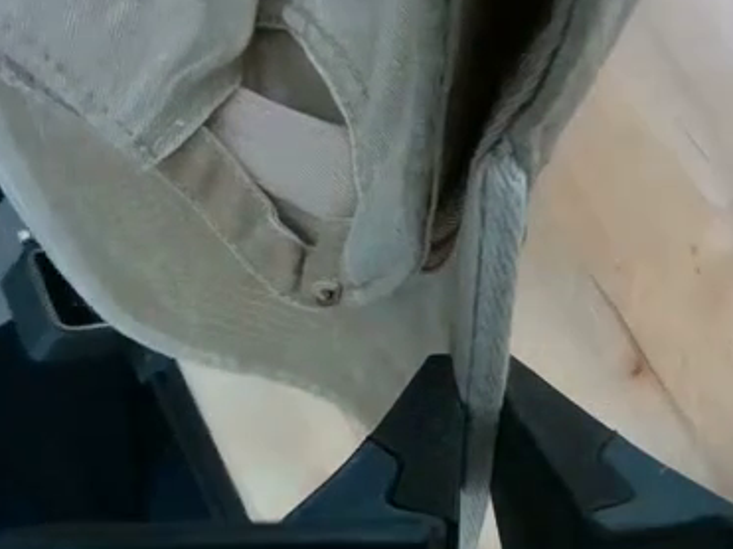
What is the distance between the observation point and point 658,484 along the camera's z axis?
0.06 m

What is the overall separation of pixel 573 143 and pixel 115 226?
0.502 feet

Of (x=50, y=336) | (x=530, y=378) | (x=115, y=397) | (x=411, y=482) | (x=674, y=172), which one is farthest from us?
(x=115, y=397)

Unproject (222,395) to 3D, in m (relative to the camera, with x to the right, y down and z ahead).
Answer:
(-0.066, 0.056, 0.306)

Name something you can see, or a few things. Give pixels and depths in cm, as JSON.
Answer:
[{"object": "khaki hat", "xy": [483, 265], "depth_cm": 8.4}]

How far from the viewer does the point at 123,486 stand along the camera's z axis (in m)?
0.35

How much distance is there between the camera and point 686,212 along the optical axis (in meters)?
0.21

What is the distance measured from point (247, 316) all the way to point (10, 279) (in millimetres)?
179

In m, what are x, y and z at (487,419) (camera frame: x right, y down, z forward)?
(0.017, 0.021, 0.092)

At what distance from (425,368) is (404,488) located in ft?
0.12

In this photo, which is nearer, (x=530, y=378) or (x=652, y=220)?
(x=530, y=378)

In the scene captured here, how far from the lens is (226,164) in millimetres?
174

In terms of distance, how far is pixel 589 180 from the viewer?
0.22 m

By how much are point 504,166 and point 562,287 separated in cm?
15.8

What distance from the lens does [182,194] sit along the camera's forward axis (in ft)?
0.56

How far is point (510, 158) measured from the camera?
8.1 centimetres

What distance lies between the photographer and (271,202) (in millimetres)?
175

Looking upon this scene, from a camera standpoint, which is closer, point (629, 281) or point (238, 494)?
point (629, 281)
